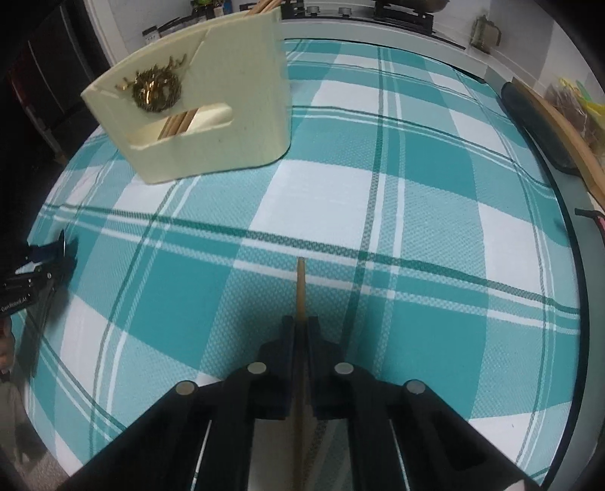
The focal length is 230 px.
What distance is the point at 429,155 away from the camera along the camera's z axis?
176 millimetres

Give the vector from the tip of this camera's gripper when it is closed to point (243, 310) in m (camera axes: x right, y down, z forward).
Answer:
(-0.035, -0.007, 0.007)

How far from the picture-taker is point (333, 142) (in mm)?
188

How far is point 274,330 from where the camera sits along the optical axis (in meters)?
0.13

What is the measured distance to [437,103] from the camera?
22.0 cm

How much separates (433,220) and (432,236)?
0.01m

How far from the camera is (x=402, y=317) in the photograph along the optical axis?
0.13 m

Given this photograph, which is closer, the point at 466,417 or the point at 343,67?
the point at 466,417

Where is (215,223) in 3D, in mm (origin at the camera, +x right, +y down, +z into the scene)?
(-62, -28, 163)

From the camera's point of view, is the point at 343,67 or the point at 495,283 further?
the point at 343,67

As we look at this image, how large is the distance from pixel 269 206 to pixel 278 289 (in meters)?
0.06

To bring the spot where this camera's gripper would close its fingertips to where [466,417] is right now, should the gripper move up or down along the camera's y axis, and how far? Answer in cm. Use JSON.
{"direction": "down", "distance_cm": 6.3}

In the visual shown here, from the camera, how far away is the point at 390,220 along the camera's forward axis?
15.2cm

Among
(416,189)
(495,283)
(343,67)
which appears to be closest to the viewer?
(495,283)

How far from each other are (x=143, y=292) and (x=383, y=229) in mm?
179

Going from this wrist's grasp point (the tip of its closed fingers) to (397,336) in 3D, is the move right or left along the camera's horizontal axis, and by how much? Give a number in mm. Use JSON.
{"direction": "right", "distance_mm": 56}

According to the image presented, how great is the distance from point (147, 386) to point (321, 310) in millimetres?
131

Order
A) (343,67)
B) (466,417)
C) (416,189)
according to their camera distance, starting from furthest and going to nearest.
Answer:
1. (343,67)
2. (416,189)
3. (466,417)

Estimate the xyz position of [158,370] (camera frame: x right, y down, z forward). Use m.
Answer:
(-0.093, 0.073, 0.122)

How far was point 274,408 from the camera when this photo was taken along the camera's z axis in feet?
0.21

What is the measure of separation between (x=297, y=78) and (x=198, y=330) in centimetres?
33.0

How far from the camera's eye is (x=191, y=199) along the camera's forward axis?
17.5 cm

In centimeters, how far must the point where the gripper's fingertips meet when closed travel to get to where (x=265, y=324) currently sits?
2.1

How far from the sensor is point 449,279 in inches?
5.16

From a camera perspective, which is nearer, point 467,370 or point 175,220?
point 467,370

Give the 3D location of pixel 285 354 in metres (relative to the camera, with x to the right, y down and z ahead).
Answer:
(-0.005, 0.037, 0.087)

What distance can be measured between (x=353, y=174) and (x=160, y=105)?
0.506 feet
